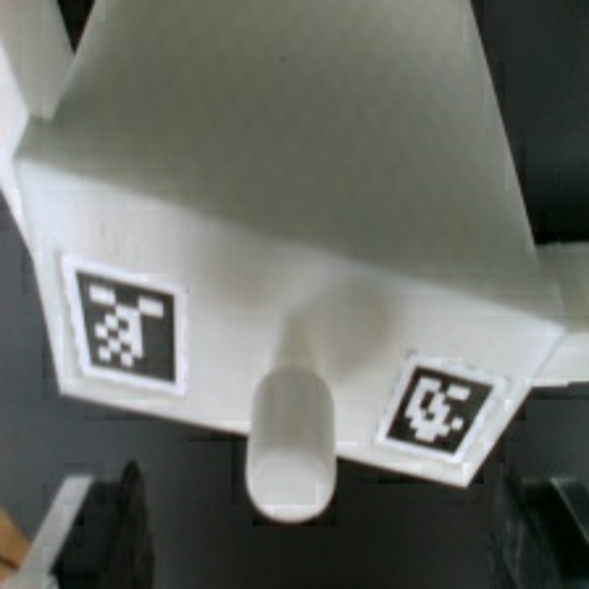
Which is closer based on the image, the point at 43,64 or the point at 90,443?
the point at 43,64

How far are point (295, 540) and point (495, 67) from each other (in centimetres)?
25.7

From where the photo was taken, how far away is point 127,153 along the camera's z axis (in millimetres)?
84

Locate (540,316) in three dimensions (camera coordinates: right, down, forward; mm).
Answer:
(52, 3, 89)

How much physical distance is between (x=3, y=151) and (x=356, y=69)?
0.414 feet

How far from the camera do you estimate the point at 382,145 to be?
9.9 cm

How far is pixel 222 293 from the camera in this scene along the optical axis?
0.09m

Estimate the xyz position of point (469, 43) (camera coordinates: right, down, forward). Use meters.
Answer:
(0.052, -0.042, 0.126)

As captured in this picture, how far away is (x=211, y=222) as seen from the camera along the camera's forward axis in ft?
0.27

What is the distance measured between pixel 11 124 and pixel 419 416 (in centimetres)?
14.3

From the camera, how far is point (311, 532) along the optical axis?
1.093ft

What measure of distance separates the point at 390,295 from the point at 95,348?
0.232 feet

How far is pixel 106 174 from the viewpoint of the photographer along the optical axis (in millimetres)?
81

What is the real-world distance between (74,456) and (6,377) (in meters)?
0.06

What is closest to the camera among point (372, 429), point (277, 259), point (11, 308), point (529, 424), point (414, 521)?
point (277, 259)

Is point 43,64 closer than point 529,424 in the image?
Yes

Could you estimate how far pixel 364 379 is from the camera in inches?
3.97

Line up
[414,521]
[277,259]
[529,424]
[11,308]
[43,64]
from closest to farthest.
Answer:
[277,259] < [43,64] < [11,308] < [529,424] < [414,521]

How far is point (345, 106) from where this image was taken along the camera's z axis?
10.3 centimetres

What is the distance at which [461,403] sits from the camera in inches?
4.08

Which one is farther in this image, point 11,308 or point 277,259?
point 11,308

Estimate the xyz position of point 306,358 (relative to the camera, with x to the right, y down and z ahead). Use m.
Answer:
(0.002, 0.009, 0.098)
